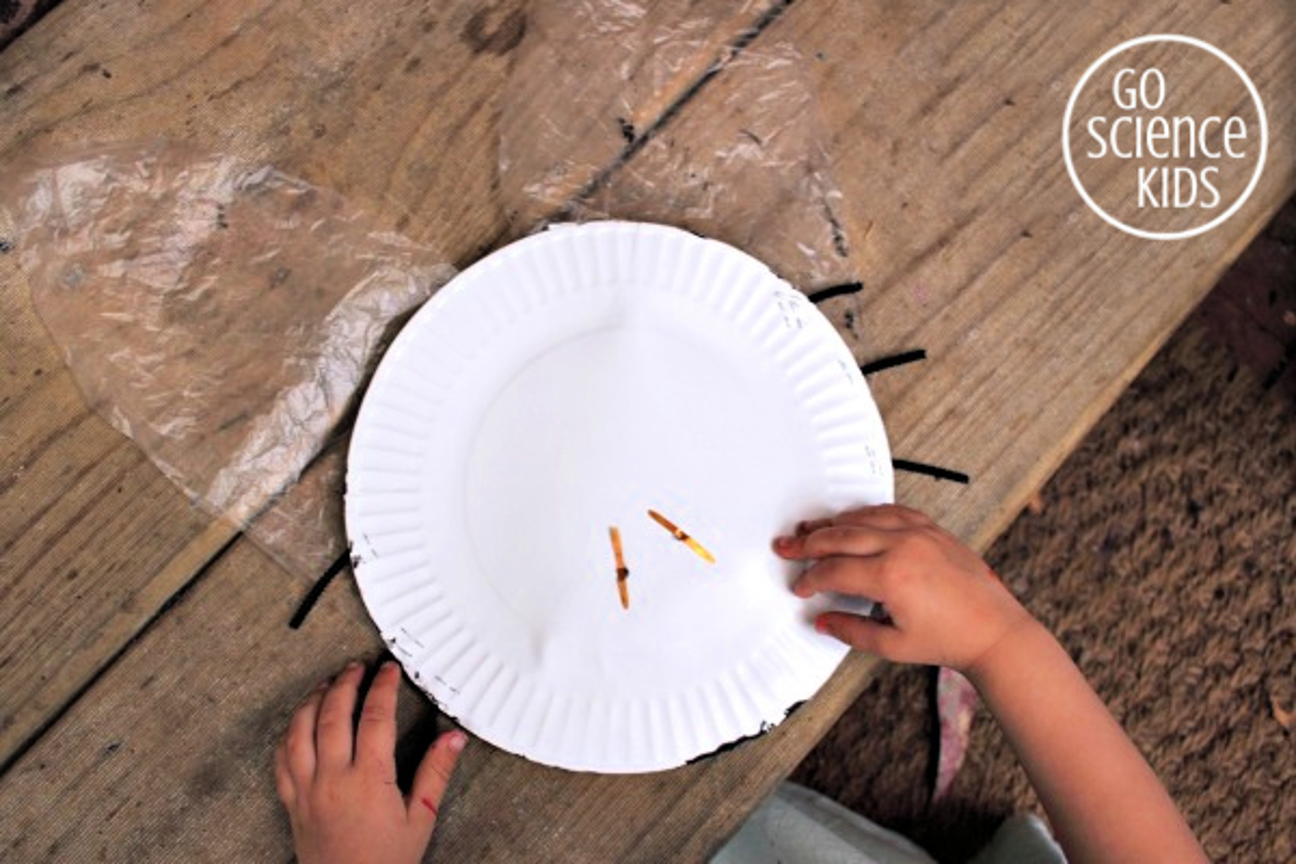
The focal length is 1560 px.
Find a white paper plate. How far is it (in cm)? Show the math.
Pixel: (588, 456)
Endpoints: (532, 759), (683, 232)
Size in the image = √((683 - 532)² + (759 - 232)²) = 548 px
Real size ≈ 23.0 cm
Depth = focal length · real size / size in the image = 1560 · 23.0 / 548 = 65.5 cm
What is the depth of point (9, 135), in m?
0.663
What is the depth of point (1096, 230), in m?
0.705
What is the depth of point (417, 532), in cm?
65.1
